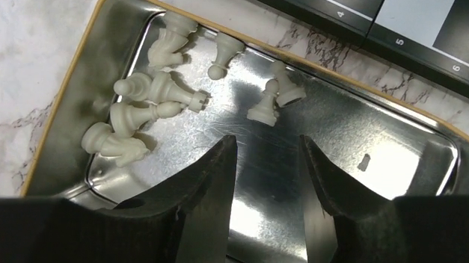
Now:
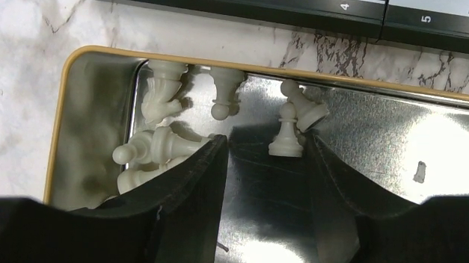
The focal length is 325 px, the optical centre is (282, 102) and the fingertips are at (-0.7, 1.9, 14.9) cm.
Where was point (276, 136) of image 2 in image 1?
[256, 104]
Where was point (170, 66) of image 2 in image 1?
[183, 23]
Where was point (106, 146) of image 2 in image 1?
[107, 77]
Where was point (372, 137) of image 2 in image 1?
[334, 125]
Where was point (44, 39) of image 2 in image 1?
out of view
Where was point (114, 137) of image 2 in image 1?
[114, 71]
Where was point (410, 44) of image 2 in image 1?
[383, 58]
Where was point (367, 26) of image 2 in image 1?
[354, 35]
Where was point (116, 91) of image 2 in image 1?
[127, 31]
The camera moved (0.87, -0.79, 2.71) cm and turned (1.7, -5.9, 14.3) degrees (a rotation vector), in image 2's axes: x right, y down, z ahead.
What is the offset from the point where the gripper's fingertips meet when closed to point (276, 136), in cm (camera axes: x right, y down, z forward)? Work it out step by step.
Match in image 1: (256, 104)
Lens distortion: small
Corrected for the turn = (256, 104) rotated by (-1.7, 5.9, -14.3) degrees = (292, 116)
Disparity in y = 116 - 136 = -20 px
Pixels from centre = 116 - 102 = 14 px
Depth = (focal length · move down - pixels from centre · move ahead) / disparity = (325 · (-0.79) - 14 · 2.71) / (-20) = (-256.75 - 37.94) / (-20) = -294.69 / (-20) = 14.7 cm
Right of the camera = (x - centre x) · depth / focal length = (276 - 282) · 14.7 / 325 = -0.3 cm
Down from the camera = (y - centre y) · depth / focal length = (136 - 102) · 14.7 / 325 = 1.5 cm
From the fingertips = (right, down, depth) - fingertips = (-0.3, 1.5, 14.7) - (-0.7, 1.9, 14.9) = (0.4, -0.4, -0.2) cm
Would the fingertips close on that exact spot? yes
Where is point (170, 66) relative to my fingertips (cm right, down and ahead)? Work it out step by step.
Match in image 1: (183, 23)
Lens distortion: small
Corrected for the turn = (183, 23) rotated by (-1.7, 5.9, -14.3) degrees = (204, 57)
Disparity in x = 204 - 170 = 34 px
Pixels from centre = 204 - 282 = -78 px
Depth = (focal length · move right - pixels from centre · move ahead) / disparity = (325 · 0.87 - (-78) · 2.71) / 34 = (282.75 - (-211.38)) / 34 = 494.13 / 34 = 14.5 cm
Right of the camera = (x - centre x) · depth / focal length = (170 - 282) · 14.5 / 325 = -5.0 cm
Down from the camera = (y - centre y) · depth / focal length = (66 - 102) · 14.5 / 325 = -1.6 cm
From the fingertips = (right, down, depth) - fingertips = (-5.0, -1.6, 14.5) - (-0.7, 1.9, 14.9) = (-4.3, -3.5, -0.4) cm
Would the fingertips close on that exact spot? no
